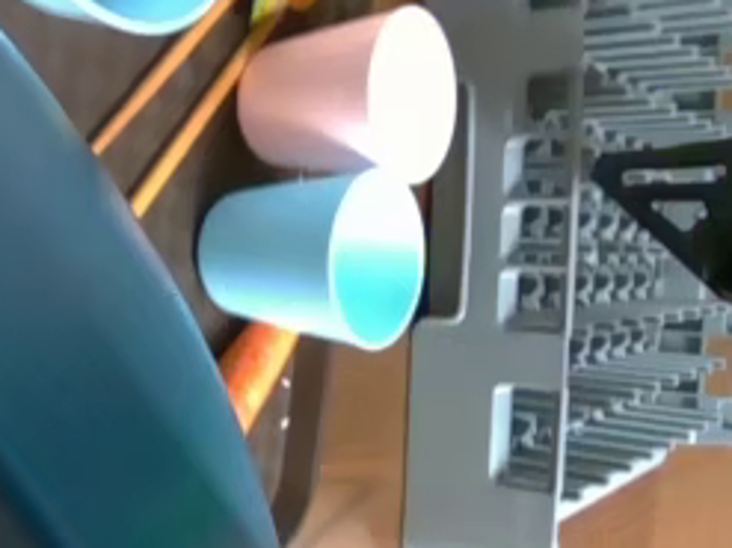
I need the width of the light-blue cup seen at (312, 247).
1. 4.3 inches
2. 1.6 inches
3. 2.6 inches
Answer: 3
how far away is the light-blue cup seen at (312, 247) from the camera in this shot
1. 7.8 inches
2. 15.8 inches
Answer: 2
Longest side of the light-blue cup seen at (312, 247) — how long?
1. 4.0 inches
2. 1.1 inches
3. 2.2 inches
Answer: 1
